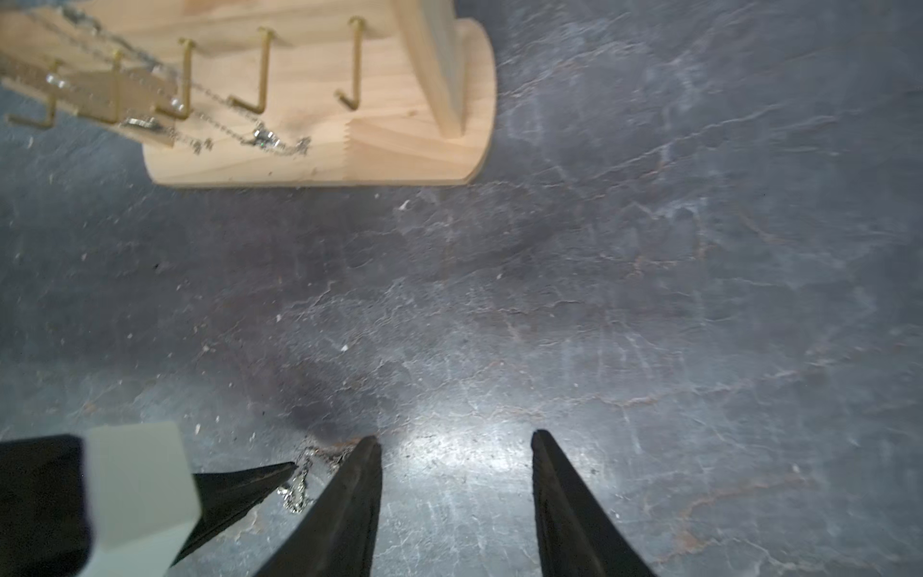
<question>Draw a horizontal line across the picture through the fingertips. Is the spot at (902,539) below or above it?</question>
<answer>Below.</answer>
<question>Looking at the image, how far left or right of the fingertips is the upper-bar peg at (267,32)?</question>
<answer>Left 7.8 cm.</answer>
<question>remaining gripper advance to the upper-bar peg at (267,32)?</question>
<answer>9.8 cm.</answer>
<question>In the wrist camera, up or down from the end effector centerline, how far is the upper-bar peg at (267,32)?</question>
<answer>Up 11.3 cm.</answer>
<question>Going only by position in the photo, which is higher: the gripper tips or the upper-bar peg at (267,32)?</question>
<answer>The upper-bar peg at (267,32).</answer>
